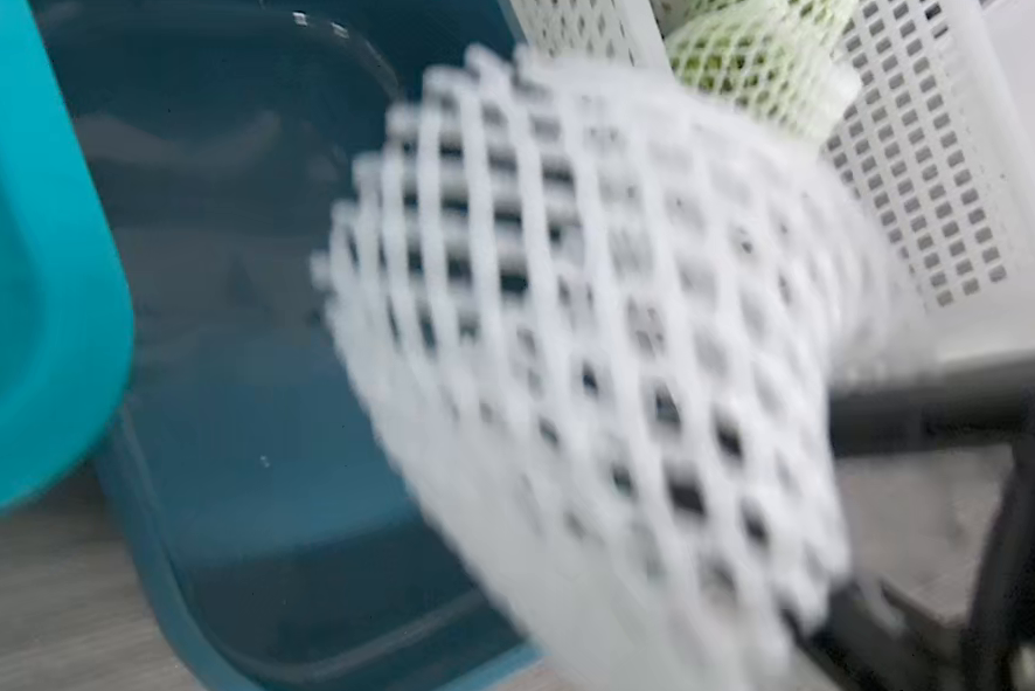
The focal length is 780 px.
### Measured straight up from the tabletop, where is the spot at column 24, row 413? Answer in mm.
Roughly 104 millimetres

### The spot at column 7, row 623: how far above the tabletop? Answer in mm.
Roughly 0 millimetres

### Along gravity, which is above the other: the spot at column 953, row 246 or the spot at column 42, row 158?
The spot at column 42, row 158

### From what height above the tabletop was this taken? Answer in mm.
Roughly 256 millimetres

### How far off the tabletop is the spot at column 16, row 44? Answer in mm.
Roughly 106 millimetres

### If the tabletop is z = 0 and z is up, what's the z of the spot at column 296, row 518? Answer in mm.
Roughly 0 millimetres

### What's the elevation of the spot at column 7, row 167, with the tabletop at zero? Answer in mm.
Roughly 105 millimetres

